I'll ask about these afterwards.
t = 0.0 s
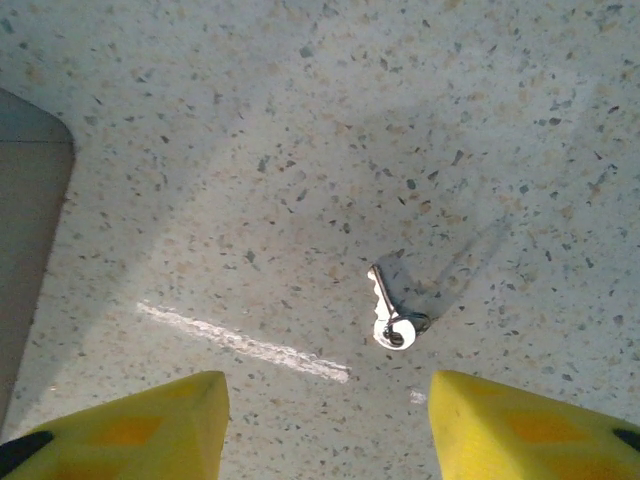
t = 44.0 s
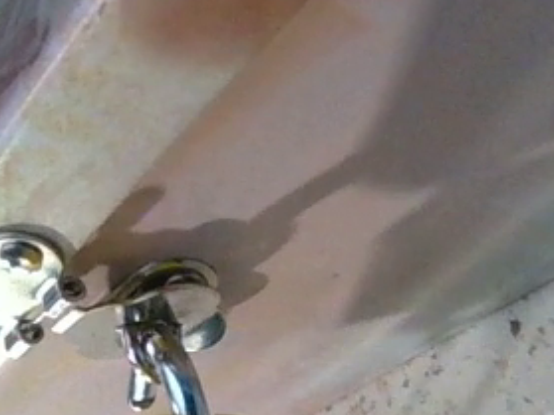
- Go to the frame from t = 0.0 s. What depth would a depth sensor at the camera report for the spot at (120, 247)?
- 144 mm
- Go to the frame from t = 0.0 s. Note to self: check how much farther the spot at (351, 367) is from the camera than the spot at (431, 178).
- 20 mm
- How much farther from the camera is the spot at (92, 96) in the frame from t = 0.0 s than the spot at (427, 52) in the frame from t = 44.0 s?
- 62 mm
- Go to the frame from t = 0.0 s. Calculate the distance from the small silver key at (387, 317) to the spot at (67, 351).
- 131 mm
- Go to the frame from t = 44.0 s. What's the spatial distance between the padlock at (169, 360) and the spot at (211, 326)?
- 12 mm
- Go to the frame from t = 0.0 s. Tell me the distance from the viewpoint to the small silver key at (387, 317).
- 132 mm
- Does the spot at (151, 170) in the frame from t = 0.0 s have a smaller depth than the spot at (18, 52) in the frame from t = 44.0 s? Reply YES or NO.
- NO
